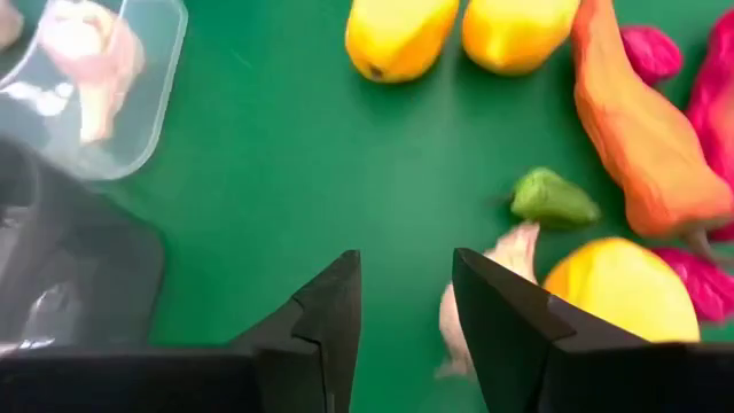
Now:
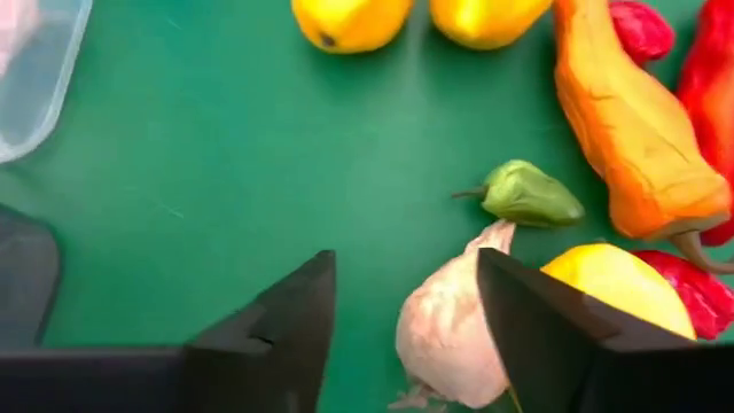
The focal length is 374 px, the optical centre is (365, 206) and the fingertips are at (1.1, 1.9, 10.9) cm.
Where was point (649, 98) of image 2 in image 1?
[657, 112]
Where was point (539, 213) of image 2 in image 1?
[561, 215]
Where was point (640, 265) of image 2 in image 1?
[649, 258]
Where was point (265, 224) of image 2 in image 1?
[322, 226]
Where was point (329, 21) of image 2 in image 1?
[378, 55]
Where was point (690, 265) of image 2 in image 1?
[700, 258]
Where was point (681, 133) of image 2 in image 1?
[687, 143]
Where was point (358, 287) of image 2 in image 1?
[403, 280]
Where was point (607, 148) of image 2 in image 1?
[620, 157]
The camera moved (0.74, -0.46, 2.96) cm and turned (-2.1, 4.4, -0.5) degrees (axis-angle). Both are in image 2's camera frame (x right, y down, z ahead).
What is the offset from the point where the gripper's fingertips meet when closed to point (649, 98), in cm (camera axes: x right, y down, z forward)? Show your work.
Same point in image 1: (657, 112)
Lens distortion: small
With the camera's turn undone = (657, 112) rotated by (2.1, -4.4, 0.5) degrees = (617, 105)
Disparity in x = 617 - 649 = -32 px
Pixels from centre = 617 - 365 = 252 px
Depth = (focal length × move right - pixels from centre × move ahead) / disparity = (374 × 0.74 - 252 × 2.96) / (-32) = (276.76 - 745.92) / (-32) = -469.16 / (-32) = 14.7 cm
Right of the camera = (x - centre x) × depth / focal length = (649 - 365) × 14.7 / 374 = 11.2 cm
Down from the camera = (y - centre y) × depth / focal length = (98 - 206) × 14.7 / 374 = -4.2 cm
Offset = (right, down, depth) - fingertips = (11.2, -4.2, 14.7) - (1.1, 1.9, 10.9) = (10.1, -6.1, 3.8) cm
Between the fingers? no
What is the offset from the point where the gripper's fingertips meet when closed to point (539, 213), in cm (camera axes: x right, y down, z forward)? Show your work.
Same point in image 1: (561, 215)
Lens distortion: small
With the camera's turn undone = (561, 215) rotated by (2.1, -4.4, 0.5) degrees = (526, 203)
Disparity in x = 526 - 539 = -13 px
Pixels from centre = 526 - 365 = 161 px
Depth = (focal length × move right - pixels from centre × move ahead) / disparity = (374 × 0.74 - 161 × 2.96) / (-13) = (276.76 - 476.56) / (-13) = -199.8 / (-13) = 15.4 cm
Right of the camera = (x - centre x) × depth / focal length = (539 - 365) × 15.4 / 374 = 7.2 cm
Down from the camera = (y - centre y) × depth / focal length = (213 - 206) × 15.4 / 374 = 0.3 cm
Offset = (right, down, depth) - fingertips = (7.2, 0.3, 15.4) - (1.1, 1.9, 10.9) = (6.1, -1.6, 4.5) cm
Between the fingers? no
